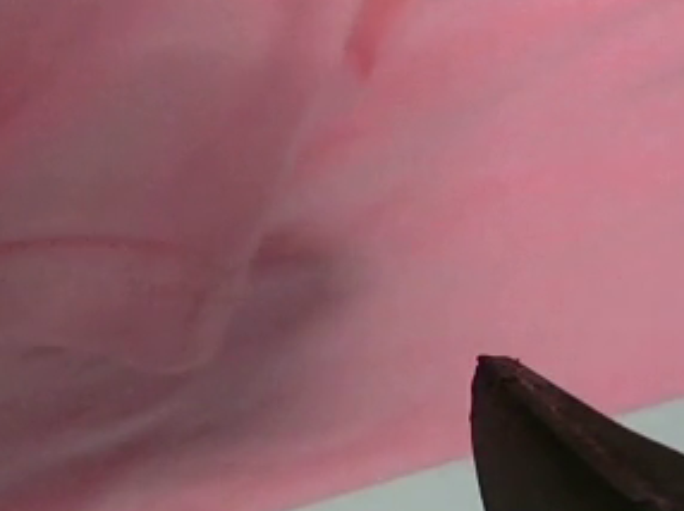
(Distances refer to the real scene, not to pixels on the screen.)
[INFO] straight-line distance point <135, 285> to point <575, 111>: 92 millimetres
[INFO] estimated depth of point <135, 285>: 175 millimetres
[INFO] measured depth of point <575, 111>: 190 millimetres
[INFO] distant one of point <94, 56>, point <367, 462>: point <367, 462>
[INFO] distance from point <419, 268> to point <228, 428>: 55 millimetres
